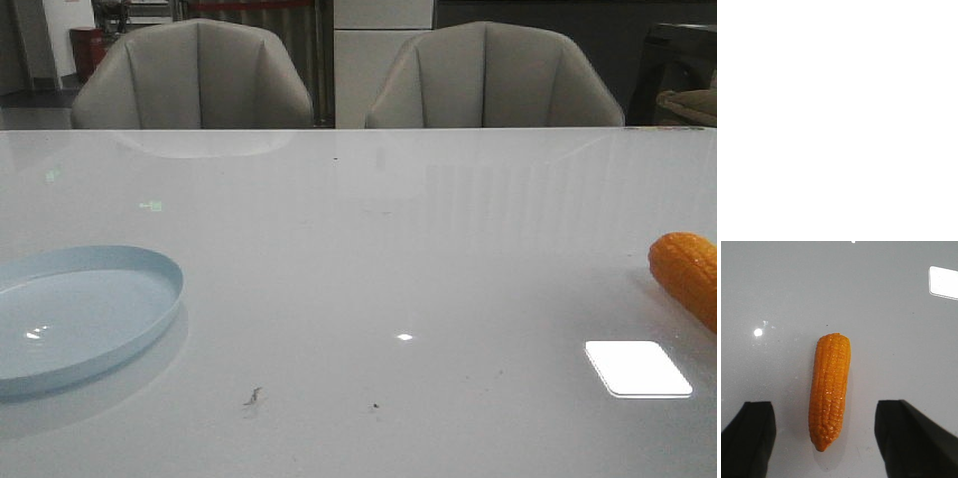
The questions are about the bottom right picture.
- the corn @ (830, 389) longest dimension: 14 centimeters
- the corn @ (830, 389) est. width: 4 centimeters
